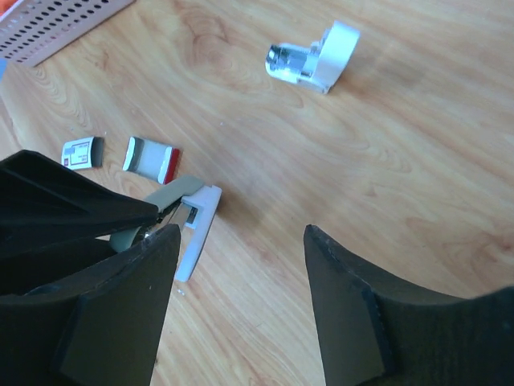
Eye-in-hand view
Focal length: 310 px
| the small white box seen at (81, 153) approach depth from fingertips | 20.4 centimetres. |
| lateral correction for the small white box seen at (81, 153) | Left. |
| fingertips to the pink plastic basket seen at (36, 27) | 44.8 centimetres. |
